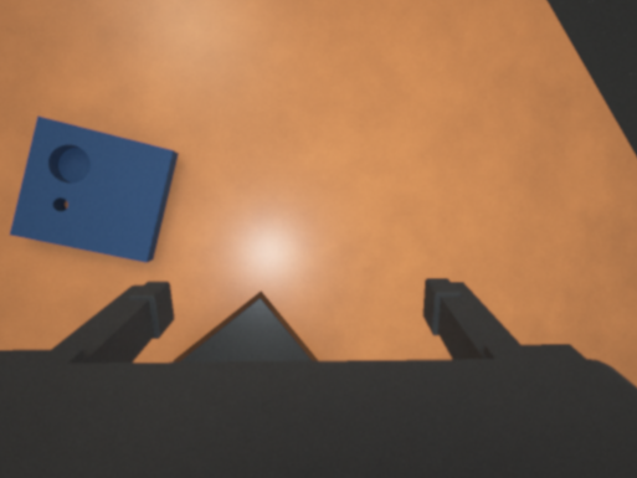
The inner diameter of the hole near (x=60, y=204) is 0.4 inches.
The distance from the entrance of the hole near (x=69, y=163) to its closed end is 0.5 inches.
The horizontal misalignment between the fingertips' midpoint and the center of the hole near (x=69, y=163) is 7.1 inches.
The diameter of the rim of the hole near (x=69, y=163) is 1.2 inches.
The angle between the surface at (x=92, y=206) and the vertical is 90 deg.
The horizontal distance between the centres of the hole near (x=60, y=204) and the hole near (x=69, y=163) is 1.3 inches.
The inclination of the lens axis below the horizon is 81 deg.
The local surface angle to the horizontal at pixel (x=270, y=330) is 0 deg.
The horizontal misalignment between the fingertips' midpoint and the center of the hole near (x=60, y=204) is 7.0 inches.
